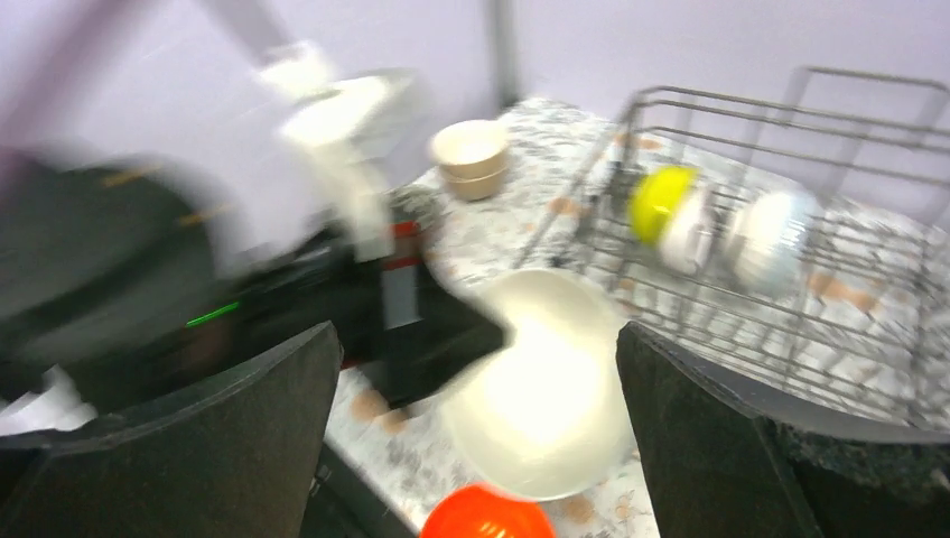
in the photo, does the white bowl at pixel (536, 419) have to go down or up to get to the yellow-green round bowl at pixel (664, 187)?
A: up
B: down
A

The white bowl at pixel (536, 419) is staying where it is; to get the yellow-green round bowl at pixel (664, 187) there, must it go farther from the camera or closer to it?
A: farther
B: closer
B

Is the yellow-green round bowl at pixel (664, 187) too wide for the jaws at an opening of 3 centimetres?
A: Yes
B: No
A

